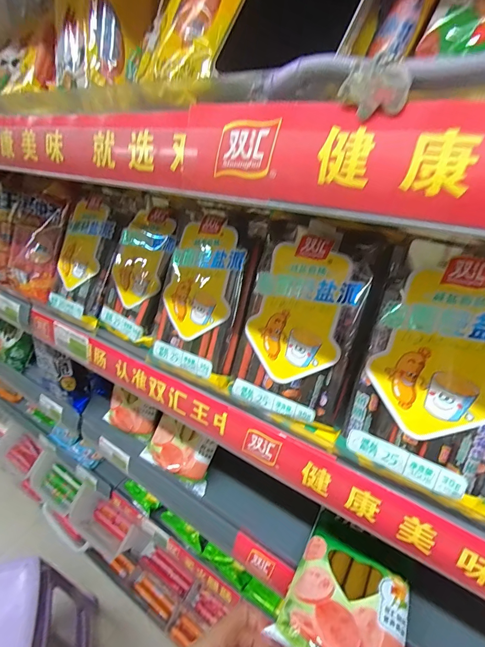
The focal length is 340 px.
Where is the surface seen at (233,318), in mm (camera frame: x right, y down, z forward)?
(-9, -5, 349)

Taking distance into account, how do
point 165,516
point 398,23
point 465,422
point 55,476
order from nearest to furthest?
1. point 398,23
2. point 465,422
3. point 165,516
4. point 55,476

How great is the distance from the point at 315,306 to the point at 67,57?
1.077 ft

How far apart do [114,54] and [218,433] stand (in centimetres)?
35.9

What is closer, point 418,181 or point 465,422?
point 418,181

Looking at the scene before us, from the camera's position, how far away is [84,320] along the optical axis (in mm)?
447

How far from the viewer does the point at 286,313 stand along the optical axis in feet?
1.02

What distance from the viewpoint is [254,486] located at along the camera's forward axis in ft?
1.71

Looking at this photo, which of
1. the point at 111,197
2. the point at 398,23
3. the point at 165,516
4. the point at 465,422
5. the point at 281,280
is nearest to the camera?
the point at 398,23

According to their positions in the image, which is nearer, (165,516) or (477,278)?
(477,278)

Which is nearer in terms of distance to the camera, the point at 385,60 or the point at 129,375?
the point at 385,60

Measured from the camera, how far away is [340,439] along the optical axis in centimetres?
28.6

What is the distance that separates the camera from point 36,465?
1054 millimetres

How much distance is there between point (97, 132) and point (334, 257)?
7.96 inches

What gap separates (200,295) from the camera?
1.175ft

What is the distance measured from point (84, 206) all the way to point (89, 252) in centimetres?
6.6

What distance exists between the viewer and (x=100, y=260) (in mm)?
445

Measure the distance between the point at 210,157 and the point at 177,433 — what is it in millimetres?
443

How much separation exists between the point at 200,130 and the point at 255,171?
0.157ft

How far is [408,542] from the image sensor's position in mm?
261

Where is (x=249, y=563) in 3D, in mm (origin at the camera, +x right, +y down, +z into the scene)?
(9, 321, 460)

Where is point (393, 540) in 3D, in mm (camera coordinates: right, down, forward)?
(117, 168, 267)

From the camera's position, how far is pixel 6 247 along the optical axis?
53.2cm
